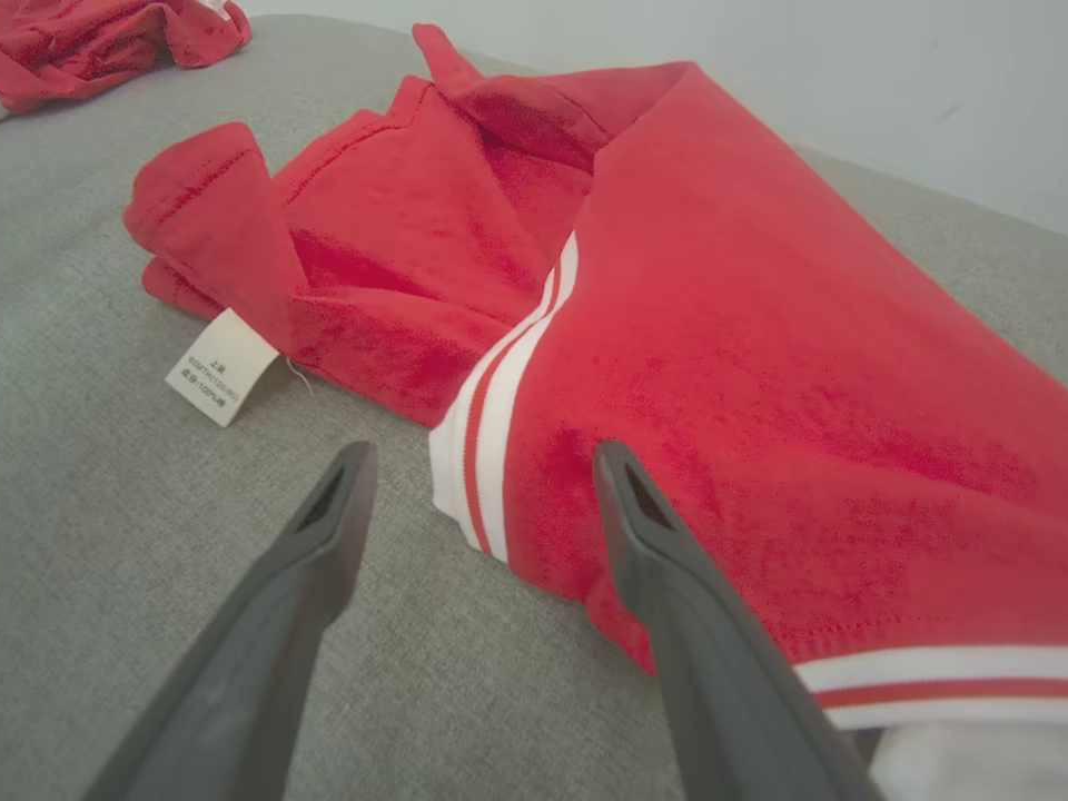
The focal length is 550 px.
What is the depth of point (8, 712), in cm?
13.5
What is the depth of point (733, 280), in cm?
14.7
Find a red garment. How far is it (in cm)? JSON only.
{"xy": [59, 48], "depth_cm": 33.9}
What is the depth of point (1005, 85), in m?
0.367
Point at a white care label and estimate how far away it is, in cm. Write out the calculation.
Position in the image: (217, 371)
Endpoints: (194, 404), (253, 331)
Span in pixels = sqrt((253 - 194)**2 + (404 - 331)**2) = 94 px
True span ~ 3.1 cm
Distance from the camera = focal length * true span / span in pixels = 550 * 3.1 / 94 = 18.1 cm
